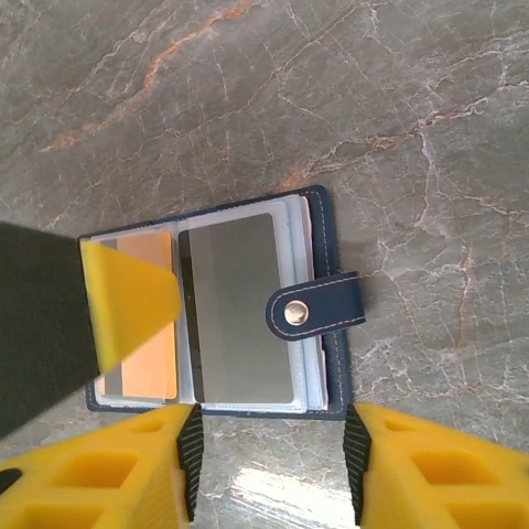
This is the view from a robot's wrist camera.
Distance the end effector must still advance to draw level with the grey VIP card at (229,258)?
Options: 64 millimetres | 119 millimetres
119 millimetres

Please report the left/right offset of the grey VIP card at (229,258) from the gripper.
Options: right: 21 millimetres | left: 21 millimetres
left: 21 millimetres

